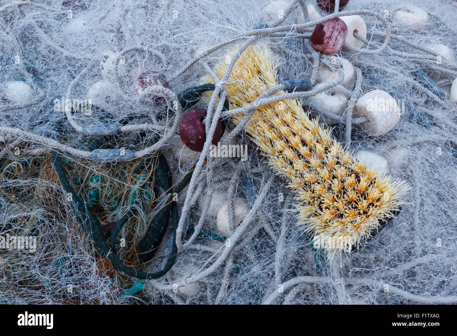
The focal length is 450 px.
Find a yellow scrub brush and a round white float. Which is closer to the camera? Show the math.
Yellow scrub brush: pixel (310, 158), depth ~ 54.3 cm
Round white float: pixel (377, 112), depth ~ 60.0 cm
Comparison: 54.3 < 60.0
Answer: yellow scrub brush
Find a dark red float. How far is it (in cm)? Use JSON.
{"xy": [197, 130], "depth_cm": 55.9}
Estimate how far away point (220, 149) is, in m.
0.585
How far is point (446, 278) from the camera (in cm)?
55.6
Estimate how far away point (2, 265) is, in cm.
58.0
